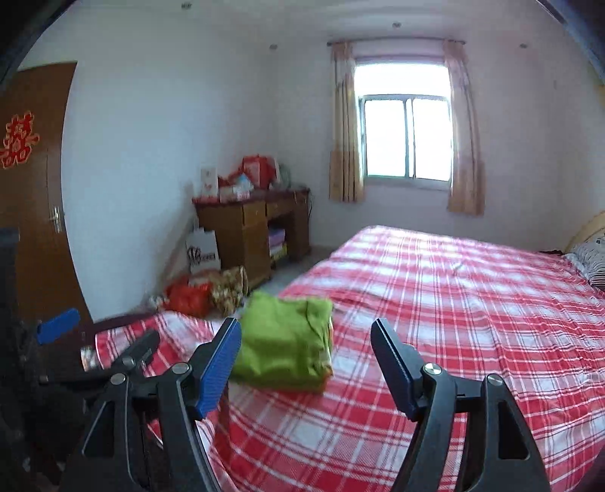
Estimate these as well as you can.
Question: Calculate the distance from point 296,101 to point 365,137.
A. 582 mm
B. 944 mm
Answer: B

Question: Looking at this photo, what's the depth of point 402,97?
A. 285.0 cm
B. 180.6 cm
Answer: B

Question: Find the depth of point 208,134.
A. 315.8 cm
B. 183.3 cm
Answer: B

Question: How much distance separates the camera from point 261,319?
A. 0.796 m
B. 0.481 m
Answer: B

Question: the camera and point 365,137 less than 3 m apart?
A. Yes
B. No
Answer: A

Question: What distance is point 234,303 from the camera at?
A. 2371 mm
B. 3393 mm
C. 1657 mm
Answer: C

